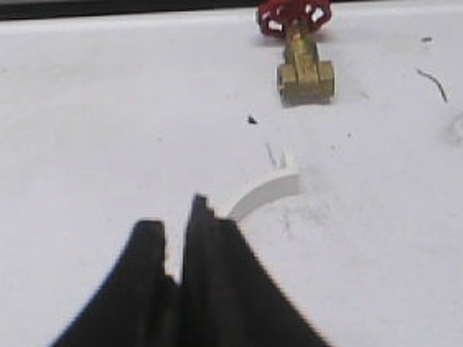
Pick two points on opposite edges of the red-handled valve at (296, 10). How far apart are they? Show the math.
Real size ≈ 4.9 cm
Endpoints: (257, 17), (330, 5)
Size in pixels = √((330 − 257)² + (17 − 5)²) = 74 px
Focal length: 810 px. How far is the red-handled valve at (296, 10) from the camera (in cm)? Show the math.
Distance from the camera = focal length × real size / size in pixels = 810 × 4.9 / 74 = 53.6 cm
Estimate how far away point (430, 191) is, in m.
0.471
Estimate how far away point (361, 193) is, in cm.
47.1
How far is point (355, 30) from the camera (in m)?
0.570
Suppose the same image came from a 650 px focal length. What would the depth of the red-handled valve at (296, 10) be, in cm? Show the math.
Distance from the camera = focal length × real size / size in pixels = 650 × 4.9 / 74 = 43.0 cm
